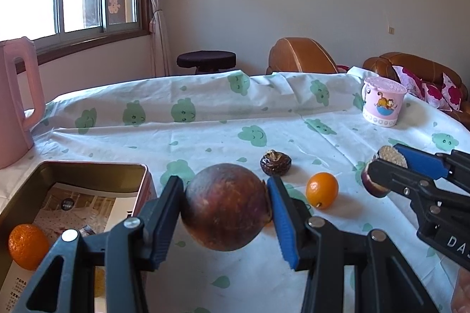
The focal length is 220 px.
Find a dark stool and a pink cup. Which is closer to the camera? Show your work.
Dark stool: at (207, 61), depth: about 195.6 cm
Pink cup: at (383, 95), depth: about 34.0 cm
Depths: 34.0 < 195.6
Closer: pink cup
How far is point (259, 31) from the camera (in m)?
2.292
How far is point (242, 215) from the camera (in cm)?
9.5
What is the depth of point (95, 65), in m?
1.371
